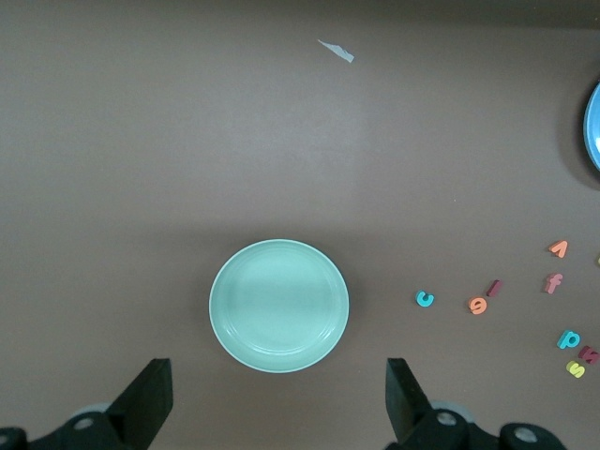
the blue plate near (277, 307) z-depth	21 in
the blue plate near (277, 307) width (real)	8 in
